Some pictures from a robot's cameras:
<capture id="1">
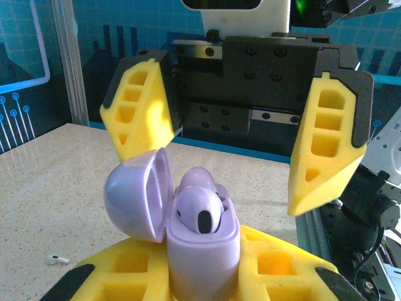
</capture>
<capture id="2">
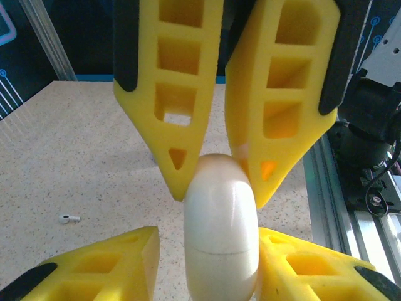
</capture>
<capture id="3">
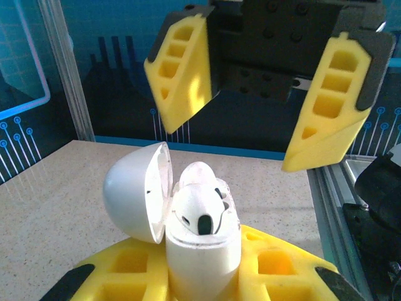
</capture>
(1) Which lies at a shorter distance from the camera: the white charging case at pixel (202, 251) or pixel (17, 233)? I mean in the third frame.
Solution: the white charging case at pixel (202, 251)
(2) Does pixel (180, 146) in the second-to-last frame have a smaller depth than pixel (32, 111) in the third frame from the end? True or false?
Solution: true
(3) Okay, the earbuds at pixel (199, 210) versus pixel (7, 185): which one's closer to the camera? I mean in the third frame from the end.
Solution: the earbuds at pixel (199, 210)
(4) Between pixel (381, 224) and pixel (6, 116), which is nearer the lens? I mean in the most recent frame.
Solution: pixel (381, 224)
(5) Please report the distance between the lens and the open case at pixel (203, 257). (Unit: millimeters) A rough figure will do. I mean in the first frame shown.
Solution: 58 millimetres
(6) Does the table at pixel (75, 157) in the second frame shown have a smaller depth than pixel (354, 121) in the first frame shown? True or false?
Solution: false
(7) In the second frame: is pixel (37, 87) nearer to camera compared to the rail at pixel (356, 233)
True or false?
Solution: false
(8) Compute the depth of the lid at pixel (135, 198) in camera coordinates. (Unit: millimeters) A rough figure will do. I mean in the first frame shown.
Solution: 59 millimetres
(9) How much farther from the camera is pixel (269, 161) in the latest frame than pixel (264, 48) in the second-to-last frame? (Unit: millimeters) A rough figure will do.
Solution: 567 millimetres
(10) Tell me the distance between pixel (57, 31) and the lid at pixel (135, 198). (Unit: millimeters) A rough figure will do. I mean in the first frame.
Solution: 832 millimetres
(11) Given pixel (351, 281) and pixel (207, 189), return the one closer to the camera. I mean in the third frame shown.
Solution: pixel (207, 189)
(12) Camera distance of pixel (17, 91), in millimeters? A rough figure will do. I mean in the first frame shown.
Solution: 620 millimetres
